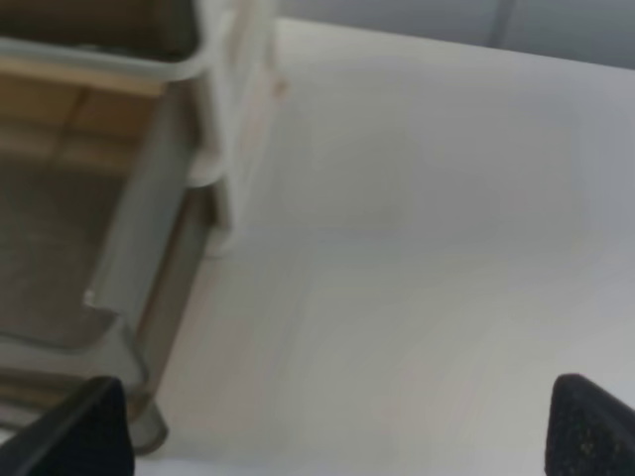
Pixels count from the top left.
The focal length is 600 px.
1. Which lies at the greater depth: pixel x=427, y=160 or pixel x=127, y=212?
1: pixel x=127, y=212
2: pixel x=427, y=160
2
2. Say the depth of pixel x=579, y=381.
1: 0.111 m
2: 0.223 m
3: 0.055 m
1
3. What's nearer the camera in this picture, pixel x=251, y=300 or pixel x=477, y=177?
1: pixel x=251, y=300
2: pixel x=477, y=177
1
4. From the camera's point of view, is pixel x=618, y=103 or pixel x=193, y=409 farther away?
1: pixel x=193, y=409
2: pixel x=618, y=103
2
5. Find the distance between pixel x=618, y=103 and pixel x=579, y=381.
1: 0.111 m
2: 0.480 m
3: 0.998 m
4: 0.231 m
2
